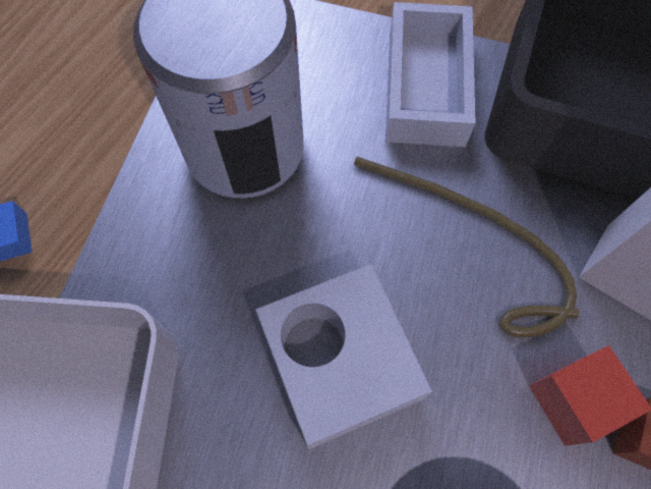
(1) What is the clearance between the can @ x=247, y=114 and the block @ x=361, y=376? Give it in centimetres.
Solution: 7.2
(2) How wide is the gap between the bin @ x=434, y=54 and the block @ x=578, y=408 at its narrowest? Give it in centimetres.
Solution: 14.1
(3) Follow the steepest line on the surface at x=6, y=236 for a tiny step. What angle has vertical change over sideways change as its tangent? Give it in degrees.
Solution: 0
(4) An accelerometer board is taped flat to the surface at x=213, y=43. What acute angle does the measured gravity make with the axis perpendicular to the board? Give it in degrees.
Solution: 0
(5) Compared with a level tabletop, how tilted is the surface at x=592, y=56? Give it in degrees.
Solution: 0
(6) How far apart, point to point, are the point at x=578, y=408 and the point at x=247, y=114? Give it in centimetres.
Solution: 20.6
